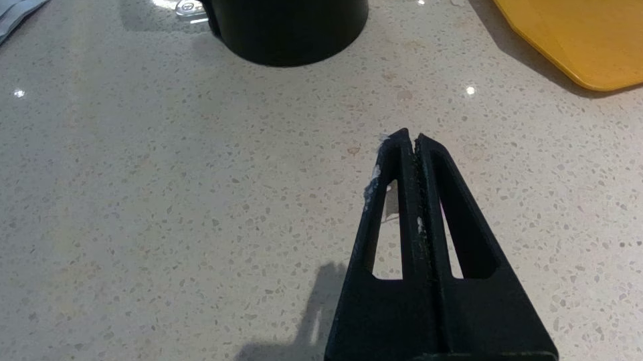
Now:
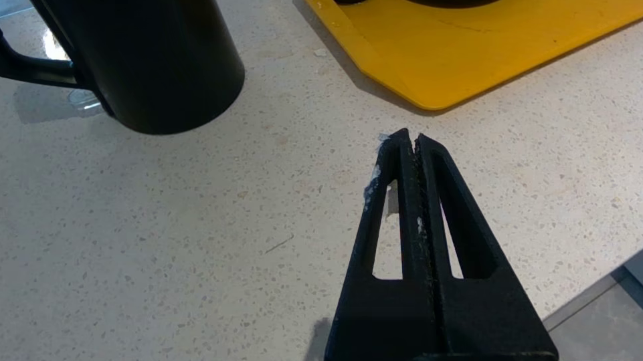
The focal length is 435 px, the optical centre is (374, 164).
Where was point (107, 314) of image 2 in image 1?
[188, 259]
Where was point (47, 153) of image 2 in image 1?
[145, 66]
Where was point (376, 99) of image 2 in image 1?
[521, 67]
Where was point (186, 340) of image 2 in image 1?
[273, 310]
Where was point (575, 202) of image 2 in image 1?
out of view
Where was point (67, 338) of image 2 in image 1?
[144, 277]
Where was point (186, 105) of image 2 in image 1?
[303, 36]
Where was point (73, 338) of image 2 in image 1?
[149, 278]
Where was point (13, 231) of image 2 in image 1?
[101, 145]
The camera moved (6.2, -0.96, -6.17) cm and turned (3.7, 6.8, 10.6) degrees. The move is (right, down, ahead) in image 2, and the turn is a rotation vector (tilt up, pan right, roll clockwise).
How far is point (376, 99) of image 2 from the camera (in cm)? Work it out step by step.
Same point in image 1: (521, 67)
Lens distortion: small
Without the rotation = (521, 67) rotated by (-3.7, -6.8, -10.6) degrees = (447, 79)
Disparity in x = 447 − 376 = 71 px
Pixels from centre = 447 − 374 = 73 px
Depth = (focal length × move right − pixels from centre × move ahead) ÷ disparity = (435 × 6.2 − 73 × (-6.17)) ÷ 71 = (2697 − (-450.41)) ÷ 71 = 3147.41 ÷ 71 = 44.3 cm
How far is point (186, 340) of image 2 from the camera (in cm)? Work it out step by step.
Same point in image 1: (273, 310)
Lens distortion: small
Without the rotation = (273, 310) rotated by (-3.7, -6.8, -10.6) degrees = (247, 369)
Disparity in x = 247 − 186 = 61 px
Pixels from centre = 247 − 374 = -127 px
Depth = (focal length × move right − pixels from centre × move ahead) ÷ disparity = (435 × 6.2 − (-127) × (-6.17)) ÷ 61 = (2697 − 783.59) ÷ 61 = 1913.41 ÷ 61 = 31.4 cm
